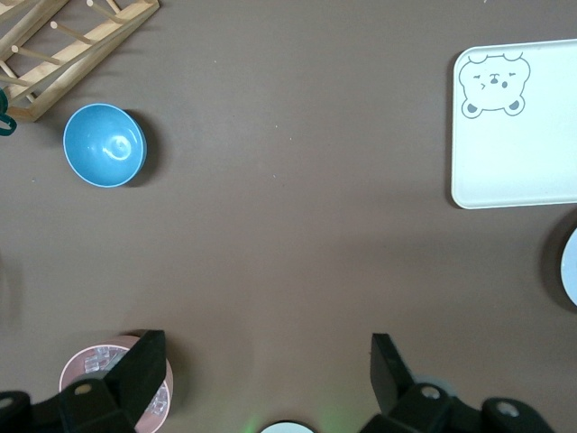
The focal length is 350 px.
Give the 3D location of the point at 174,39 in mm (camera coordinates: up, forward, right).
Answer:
(306, 585, -197)

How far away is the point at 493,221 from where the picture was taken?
0.623 m

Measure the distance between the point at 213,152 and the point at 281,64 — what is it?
191 mm

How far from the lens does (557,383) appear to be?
0.678 metres

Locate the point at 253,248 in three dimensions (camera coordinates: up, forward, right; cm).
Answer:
(-5.2, 64.7, -6.9)

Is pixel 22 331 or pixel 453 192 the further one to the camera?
pixel 22 331

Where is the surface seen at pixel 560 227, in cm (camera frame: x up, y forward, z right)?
(-1.3, 62.1, 48.3)

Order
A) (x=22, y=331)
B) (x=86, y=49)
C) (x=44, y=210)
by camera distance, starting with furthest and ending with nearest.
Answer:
1. (x=22, y=331)
2. (x=44, y=210)
3. (x=86, y=49)

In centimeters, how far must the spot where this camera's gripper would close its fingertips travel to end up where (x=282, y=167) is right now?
48.0

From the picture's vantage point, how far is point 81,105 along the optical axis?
609 millimetres

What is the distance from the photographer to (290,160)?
615mm

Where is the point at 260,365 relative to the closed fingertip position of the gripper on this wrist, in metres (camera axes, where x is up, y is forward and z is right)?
(-0.226, 0.527, -0.052)

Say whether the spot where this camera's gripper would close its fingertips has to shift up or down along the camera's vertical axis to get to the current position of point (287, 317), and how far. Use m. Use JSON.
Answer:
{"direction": "down", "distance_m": 0.123}

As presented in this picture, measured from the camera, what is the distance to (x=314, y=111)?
0.599 m

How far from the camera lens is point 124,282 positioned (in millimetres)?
668

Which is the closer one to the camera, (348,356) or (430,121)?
(430,121)

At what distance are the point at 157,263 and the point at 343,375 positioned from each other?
42.4cm

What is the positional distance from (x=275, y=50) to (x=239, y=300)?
0.453m

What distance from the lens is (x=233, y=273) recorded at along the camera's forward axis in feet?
2.158

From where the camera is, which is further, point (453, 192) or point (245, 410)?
point (245, 410)

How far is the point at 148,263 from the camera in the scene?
66.0 centimetres

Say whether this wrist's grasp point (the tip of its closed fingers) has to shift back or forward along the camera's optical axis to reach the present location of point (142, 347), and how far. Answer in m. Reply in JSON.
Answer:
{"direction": "back", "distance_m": 0.033}

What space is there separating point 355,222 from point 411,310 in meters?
0.203

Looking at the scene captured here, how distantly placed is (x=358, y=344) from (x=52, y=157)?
0.667m

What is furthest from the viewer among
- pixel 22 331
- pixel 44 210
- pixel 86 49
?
pixel 22 331

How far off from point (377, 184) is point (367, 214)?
56 mm

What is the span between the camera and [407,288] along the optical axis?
0.652 meters
